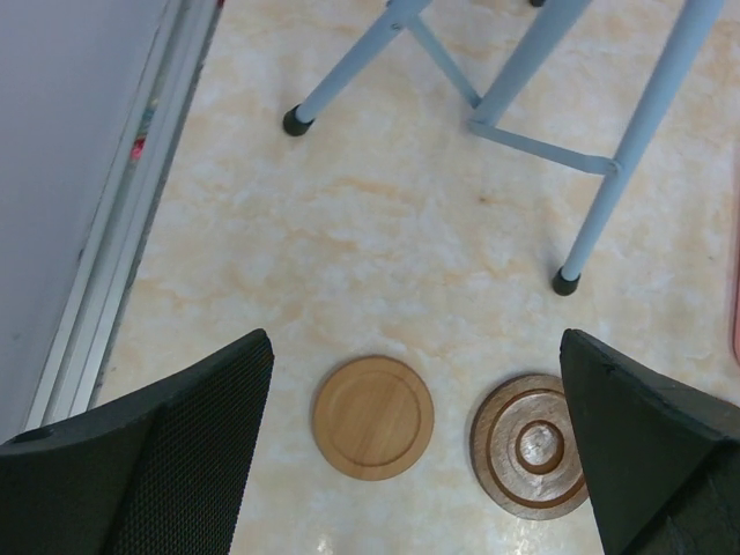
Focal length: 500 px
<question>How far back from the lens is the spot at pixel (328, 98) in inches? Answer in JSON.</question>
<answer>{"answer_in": 13.3}</answer>
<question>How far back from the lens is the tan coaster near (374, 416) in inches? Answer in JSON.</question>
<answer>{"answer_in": 14.6}</answer>
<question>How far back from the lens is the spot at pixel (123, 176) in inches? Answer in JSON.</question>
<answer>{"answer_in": 16.9}</answer>
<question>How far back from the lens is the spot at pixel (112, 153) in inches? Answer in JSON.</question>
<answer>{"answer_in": 17.1}</answer>
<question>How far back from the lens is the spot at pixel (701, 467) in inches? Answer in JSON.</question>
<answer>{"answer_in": 2.8}</answer>
